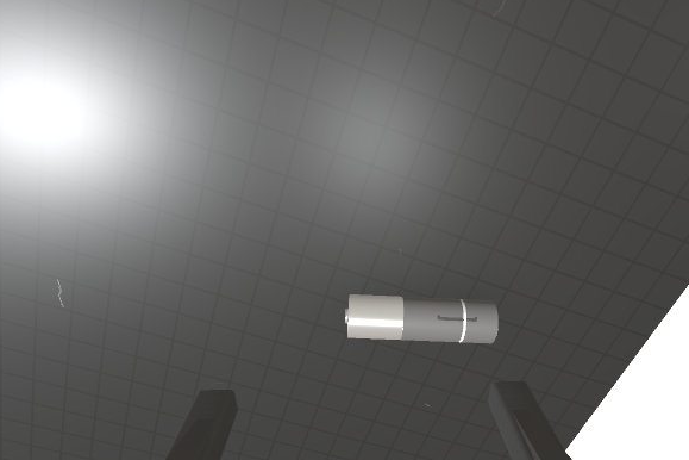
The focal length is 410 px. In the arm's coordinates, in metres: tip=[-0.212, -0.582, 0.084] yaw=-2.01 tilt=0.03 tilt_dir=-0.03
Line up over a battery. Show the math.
Battery: pixel (421, 318)
Spot straight below the gripper: (362, 280)
Offset right in the image ≈ 0.027 m
Offset up in the image ≈ -0.011 m
Image right, in the arm's axes = (cos(yaw), sin(yaw)) = (cos(-2.01), sin(-2.01)) = (-0.425, -0.905)
Image up, in the arm's axes = (-sin(yaw), cos(yaw)) = (0.905, -0.425)
Move = offset right × image right + offset up × image up = 0.027 × (-0.425, -0.905) + (-0.011) × (0.905, -0.425) = (-0.021, -0.020) m
New position = tip + move = (-0.212, -0.582) + (-0.021, -0.020) = (-0.233, -0.602) m
Length of the move = √((-0.021)² + (-0.020)²) = 0.029 m
Already lined up (within 0.02 m)? 0.029 ≥ 0.02, so no
